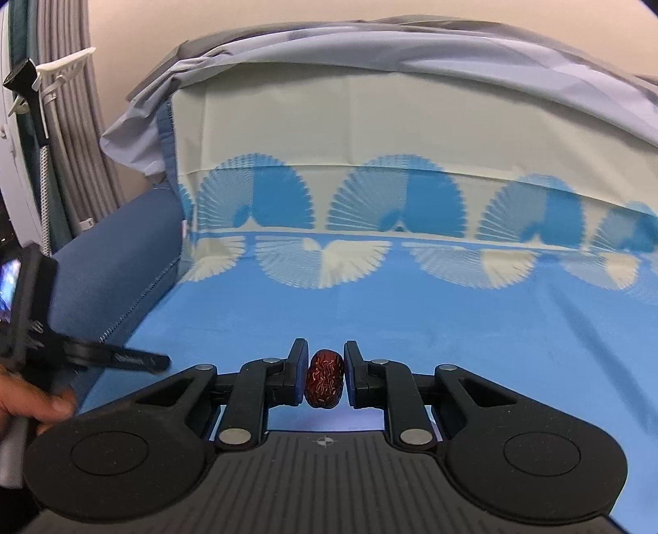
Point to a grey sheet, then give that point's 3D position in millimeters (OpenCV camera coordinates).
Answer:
[370, 54], at (78, -403, 446)

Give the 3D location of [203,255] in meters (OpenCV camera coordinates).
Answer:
(-0.278, -0.048, 0.652)

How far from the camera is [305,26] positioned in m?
0.47

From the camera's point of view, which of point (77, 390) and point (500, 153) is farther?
point (500, 153)

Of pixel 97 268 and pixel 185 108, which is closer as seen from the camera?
pixel 97 268

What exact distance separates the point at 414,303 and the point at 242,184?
41.2cm

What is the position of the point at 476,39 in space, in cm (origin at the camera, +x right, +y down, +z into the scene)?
(27.3, -43.8, 38.9)

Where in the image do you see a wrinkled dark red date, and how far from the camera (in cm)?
[325, 379], 12.1 cm

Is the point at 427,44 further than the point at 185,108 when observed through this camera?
No

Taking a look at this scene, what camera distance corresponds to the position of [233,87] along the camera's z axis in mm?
527

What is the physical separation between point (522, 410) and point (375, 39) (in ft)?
1.93

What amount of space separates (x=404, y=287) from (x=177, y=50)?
2.385ft

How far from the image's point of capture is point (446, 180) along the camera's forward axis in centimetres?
53.2

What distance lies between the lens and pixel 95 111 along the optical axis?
68.2 cm

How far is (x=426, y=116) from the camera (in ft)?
1.61

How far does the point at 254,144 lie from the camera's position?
1.859 ft

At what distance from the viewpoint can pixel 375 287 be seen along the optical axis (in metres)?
0.50

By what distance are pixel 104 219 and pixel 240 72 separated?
1.373ft

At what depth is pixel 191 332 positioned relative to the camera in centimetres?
46.3
